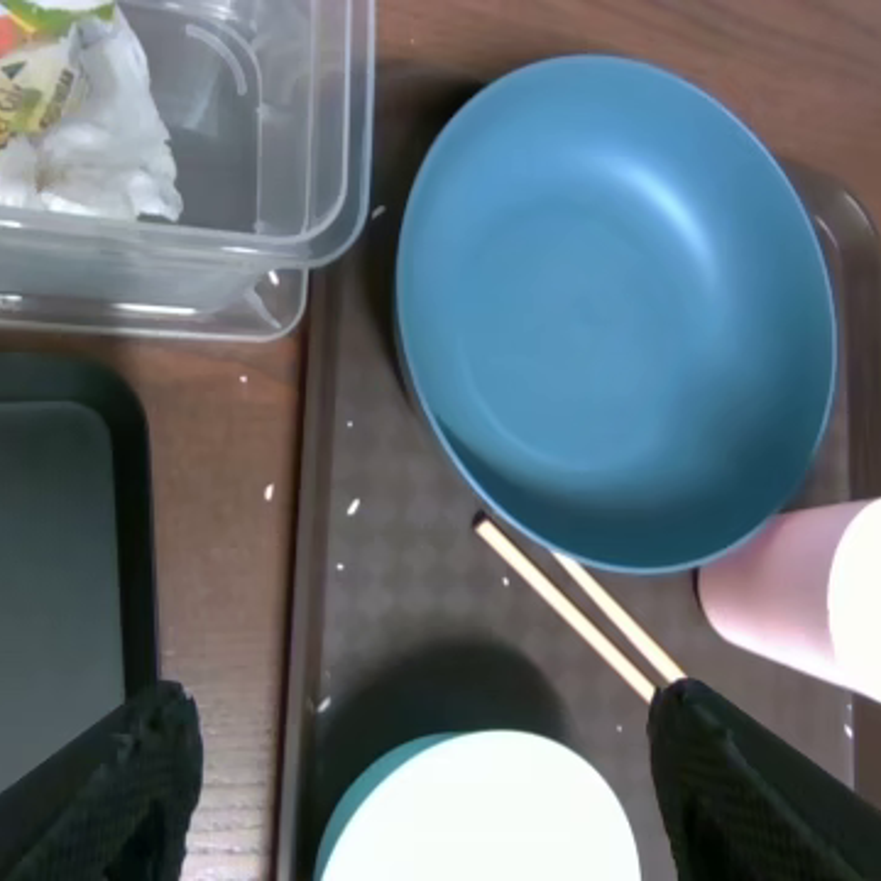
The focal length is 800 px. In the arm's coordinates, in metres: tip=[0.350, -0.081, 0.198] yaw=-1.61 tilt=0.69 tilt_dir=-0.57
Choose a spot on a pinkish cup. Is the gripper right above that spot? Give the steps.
Pinkish cup: pixel (840, 595)
Spot straight below the gripper: (195, 599)
Gap right in the picture ~ 0.214 m
Gap up in the picture ~ 0.004 m
Picture right, in the arm's axes = (cos(yaw), sin(yaw)) = (cos(-1.61), sin(-1.61)) = (-0.039, -0.999)
Picture up, in the arm's axes = (-sin(yaw), cos(yaw)) = (0.999, -0.039)
Move = gap right * picture right + gap up * picture up = 0.214 * (-0.039, -0.999) + 0.004 * (0.999, -0.039) = (-0.004, -0.214) m
New position = tip + move = (0.350, -0.081) + (-0.004, -0.214) = (0.346, -0.295) m
Distance to move = sqrt((-0.004)**2 + (-0.214)**2) = 0.214 m
Lined up (within 0.02 m)? 0.214 >= 0.02, so no
